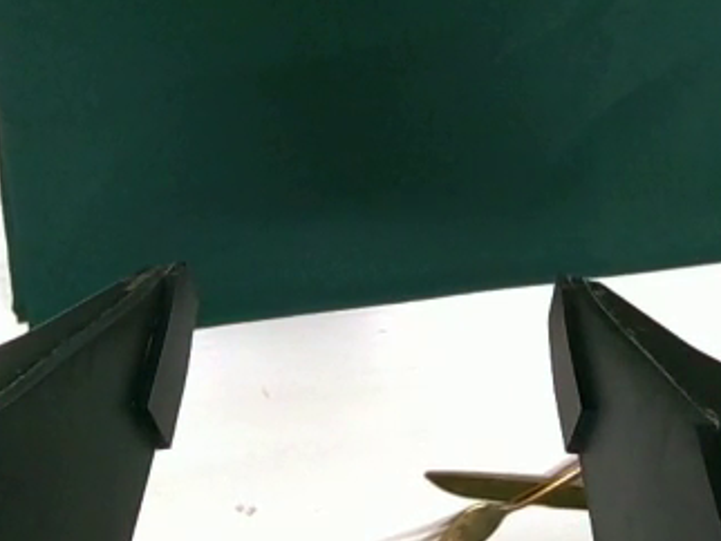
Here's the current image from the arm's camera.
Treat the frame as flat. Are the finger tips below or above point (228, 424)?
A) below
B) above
B

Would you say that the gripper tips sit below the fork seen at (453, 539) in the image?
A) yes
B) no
B

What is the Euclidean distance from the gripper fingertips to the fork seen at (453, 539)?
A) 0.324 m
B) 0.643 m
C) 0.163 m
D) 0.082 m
A

